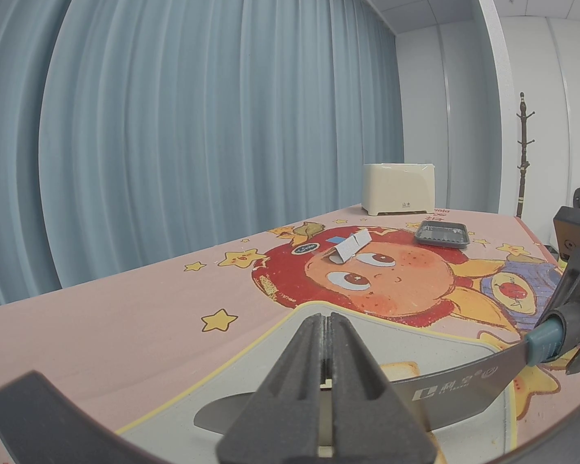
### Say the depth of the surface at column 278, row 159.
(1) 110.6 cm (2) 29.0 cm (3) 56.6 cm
(1) 110.6 cm

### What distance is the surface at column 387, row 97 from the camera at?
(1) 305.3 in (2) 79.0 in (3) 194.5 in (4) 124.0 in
(2) 79.0 in

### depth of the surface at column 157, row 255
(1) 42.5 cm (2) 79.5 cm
(2) 79.5 cm

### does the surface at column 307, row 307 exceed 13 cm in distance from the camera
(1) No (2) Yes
(2) Yes

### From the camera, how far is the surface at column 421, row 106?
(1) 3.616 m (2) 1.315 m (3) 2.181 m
(3) 2.181 m

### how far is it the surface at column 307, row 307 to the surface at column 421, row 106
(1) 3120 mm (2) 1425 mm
(1) 3120 mm

